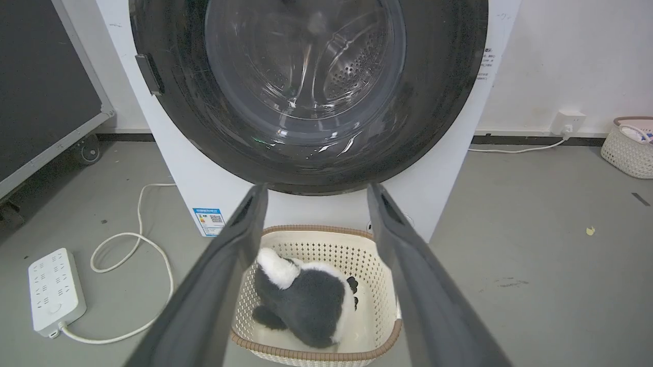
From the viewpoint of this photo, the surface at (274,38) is 39.3 centimeters away.
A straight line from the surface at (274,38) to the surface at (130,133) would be 109.5 centimeters long.
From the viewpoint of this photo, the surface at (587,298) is 56.1 centimeters away.
